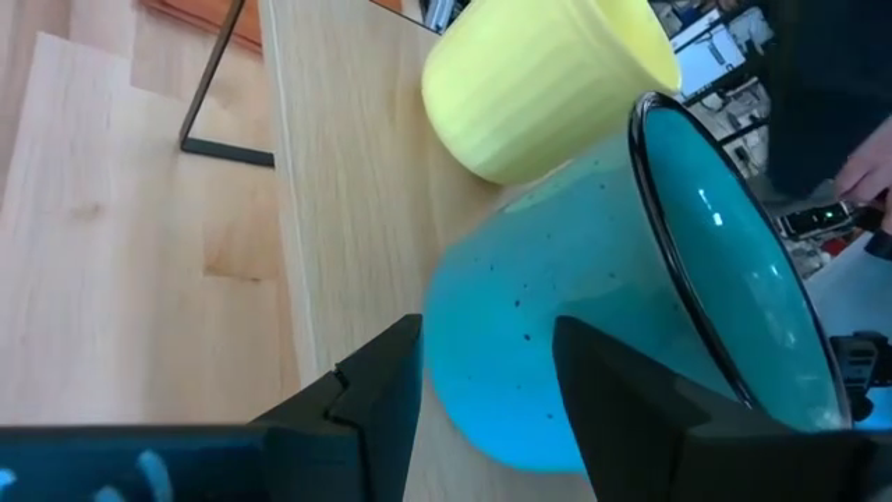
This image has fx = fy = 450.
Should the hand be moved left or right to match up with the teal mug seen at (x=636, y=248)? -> right
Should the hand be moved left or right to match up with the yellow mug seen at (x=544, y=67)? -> right
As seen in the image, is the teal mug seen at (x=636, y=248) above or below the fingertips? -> above
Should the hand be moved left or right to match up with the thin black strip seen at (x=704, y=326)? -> right
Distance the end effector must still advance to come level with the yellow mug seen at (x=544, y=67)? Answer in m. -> 0.089
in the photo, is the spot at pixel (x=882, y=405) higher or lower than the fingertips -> lower
